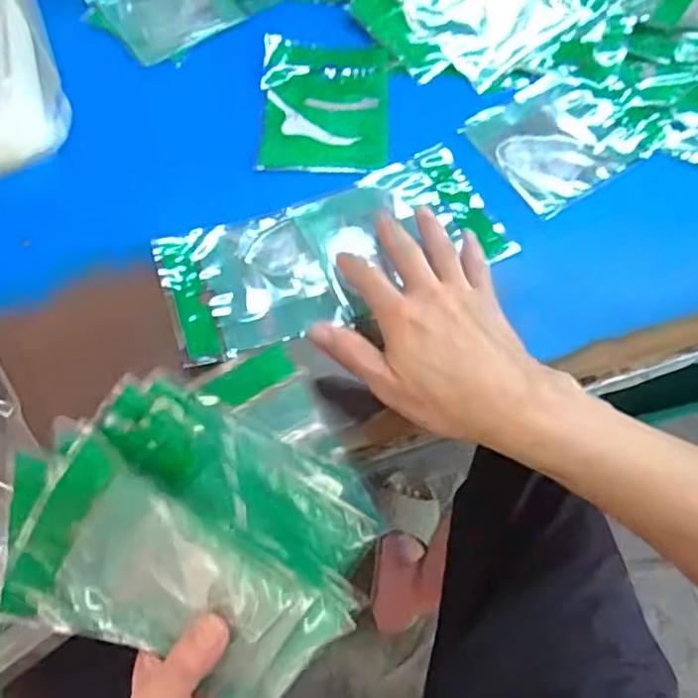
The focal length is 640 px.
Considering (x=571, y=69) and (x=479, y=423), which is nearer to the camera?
(x=479, y=423)

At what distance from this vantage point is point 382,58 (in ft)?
1.812

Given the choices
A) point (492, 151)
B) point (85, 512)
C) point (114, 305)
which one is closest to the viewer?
point (85, 512)

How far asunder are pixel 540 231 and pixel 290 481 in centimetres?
26.7

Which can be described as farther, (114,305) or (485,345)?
(114,305)

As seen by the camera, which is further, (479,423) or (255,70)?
(255,70)

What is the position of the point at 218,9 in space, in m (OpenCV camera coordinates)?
(-0.117, -0.305, 0.576)

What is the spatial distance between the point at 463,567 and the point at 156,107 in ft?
1.678

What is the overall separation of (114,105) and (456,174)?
286mm

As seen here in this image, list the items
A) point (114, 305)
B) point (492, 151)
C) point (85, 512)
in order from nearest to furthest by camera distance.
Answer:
point (85, 512), point (114, 305), point (492, 151)

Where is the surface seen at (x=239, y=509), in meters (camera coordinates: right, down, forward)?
(-0.057, 0.083, 0.333)

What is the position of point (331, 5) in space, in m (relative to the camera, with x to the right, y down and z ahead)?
(-0.015, -0.304, 0.569)

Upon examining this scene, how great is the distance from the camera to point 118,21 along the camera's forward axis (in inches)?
22.39

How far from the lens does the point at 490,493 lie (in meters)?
0.642

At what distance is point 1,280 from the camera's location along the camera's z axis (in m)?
0.446

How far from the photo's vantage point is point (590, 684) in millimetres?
492

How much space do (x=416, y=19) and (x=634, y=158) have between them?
22.1cm

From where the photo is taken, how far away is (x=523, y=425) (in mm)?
343

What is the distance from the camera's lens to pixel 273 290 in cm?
45.5

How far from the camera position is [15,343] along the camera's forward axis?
0.424m

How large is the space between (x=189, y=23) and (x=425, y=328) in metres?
0.387

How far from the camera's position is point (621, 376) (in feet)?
1.471

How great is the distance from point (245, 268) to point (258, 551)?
212mm
